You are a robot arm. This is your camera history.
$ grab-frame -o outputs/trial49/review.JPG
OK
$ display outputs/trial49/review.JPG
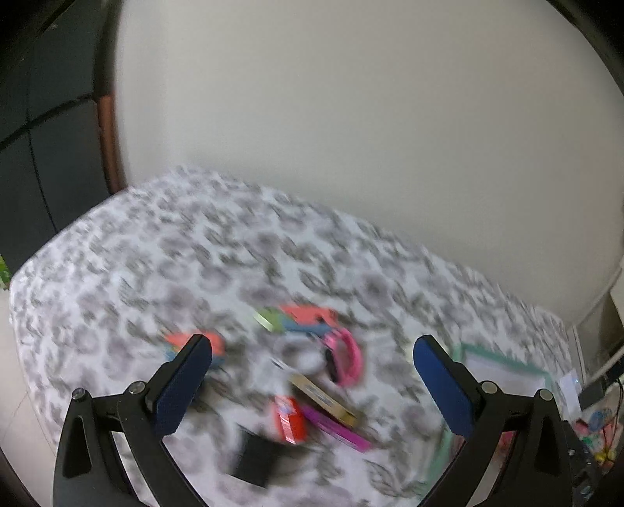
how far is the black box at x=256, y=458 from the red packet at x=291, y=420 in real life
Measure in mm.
~56 millimetres
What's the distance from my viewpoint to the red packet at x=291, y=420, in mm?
~206 millimetres
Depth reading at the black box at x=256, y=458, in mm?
~165 millimetres
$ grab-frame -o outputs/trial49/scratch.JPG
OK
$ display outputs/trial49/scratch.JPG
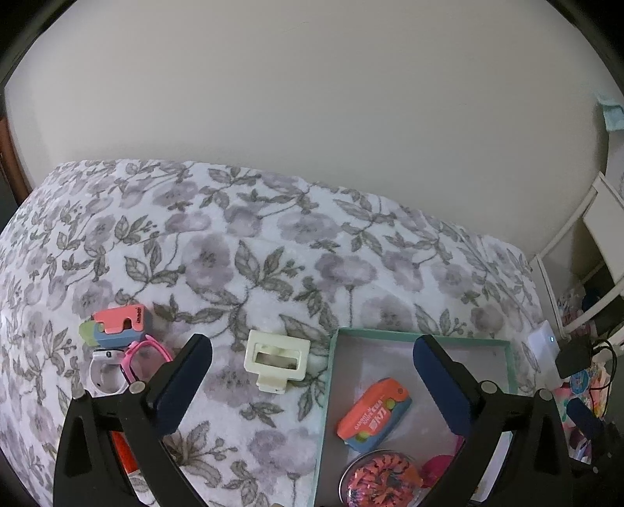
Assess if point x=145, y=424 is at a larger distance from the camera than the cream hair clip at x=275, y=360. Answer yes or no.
No
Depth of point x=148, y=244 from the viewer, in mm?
~254 millimetres
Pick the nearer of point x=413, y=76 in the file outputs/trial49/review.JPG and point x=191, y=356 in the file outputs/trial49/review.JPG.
Point x=191, y=356 in the file outputs/trial49/review.JPG
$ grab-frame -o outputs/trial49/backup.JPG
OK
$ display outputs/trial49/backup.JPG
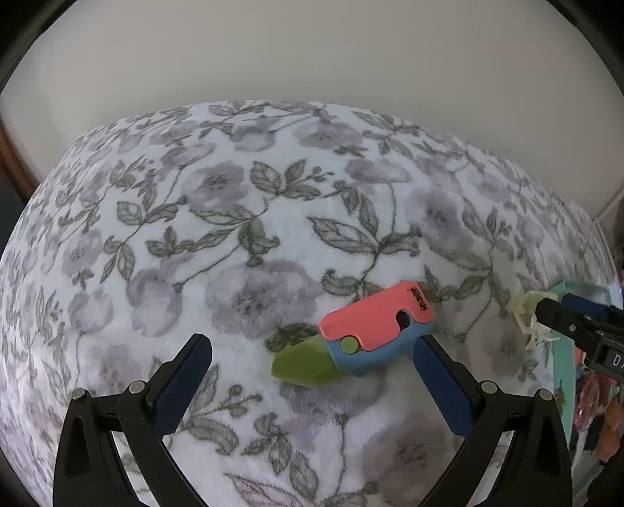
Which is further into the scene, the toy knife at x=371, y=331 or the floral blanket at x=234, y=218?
The floral blanket
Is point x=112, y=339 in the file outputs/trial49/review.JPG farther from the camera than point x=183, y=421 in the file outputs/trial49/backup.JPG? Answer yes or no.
Yes
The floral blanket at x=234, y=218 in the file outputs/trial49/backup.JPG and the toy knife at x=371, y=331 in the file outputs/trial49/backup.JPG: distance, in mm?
~136 millimetres
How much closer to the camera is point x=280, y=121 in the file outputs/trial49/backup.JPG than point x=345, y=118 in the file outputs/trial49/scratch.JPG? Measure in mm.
41 millimetres
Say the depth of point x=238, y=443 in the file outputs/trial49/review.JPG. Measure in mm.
~192 millimetres
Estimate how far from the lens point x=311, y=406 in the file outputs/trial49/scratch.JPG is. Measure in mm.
~188 millimetres
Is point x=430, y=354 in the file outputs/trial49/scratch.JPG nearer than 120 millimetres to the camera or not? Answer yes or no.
Yes
